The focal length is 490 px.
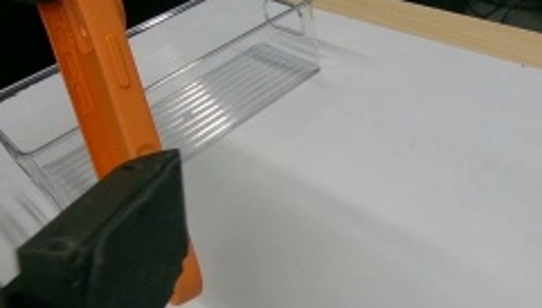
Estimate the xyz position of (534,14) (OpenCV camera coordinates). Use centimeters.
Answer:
(94.4, -50.2, 163.2)

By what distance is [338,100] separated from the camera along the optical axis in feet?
1.382

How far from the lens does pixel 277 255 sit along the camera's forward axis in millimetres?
310

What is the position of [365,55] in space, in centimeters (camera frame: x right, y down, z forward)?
(9.3, -9.7, 46.8)

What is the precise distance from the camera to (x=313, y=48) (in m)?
0.456

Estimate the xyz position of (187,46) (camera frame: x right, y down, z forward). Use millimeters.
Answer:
(-88, -118, 546)

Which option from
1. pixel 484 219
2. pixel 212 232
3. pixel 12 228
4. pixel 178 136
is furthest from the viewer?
pixel 178 136

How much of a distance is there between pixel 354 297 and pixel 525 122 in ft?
0.643

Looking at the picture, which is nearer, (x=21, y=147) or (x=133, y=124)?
(x=133, y=124)

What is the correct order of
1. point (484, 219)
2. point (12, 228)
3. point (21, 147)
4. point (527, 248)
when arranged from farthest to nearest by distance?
point (21, 147), point (12, 228), point (484, 219), point (527, 248)

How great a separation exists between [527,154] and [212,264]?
0.228m

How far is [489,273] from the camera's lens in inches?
10.47

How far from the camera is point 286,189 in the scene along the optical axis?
0.351m

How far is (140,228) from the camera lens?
0.075 metres

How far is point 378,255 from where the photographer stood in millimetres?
293

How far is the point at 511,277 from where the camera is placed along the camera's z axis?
10.28 inches

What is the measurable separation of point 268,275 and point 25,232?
0.616 feet

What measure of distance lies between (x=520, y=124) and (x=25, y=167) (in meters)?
0.344

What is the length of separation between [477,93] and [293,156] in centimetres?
16.4

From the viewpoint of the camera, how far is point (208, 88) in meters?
0.471

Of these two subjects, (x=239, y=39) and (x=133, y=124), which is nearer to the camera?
(x=133, y=124)

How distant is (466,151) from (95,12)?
26.5 centimetres

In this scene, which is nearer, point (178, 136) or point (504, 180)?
point (504, 180)
